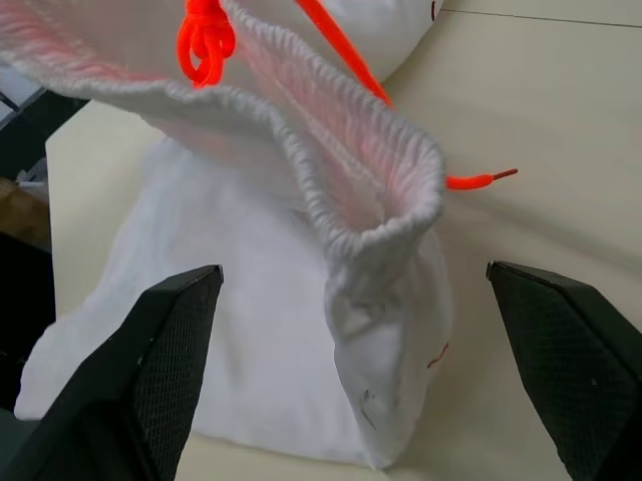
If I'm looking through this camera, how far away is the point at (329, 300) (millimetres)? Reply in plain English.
The depth of the point at (329, 300) is 77 millimetres.

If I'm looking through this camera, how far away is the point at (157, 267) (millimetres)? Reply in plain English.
The depth of the point at (157, 267) is 258 millimetres.

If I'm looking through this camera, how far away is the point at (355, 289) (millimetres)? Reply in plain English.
The depth of the point at (355, 289) is 74 millimetres.

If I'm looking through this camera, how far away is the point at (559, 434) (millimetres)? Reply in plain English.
The depth of the point at (559, 434) is 74 millimetres.

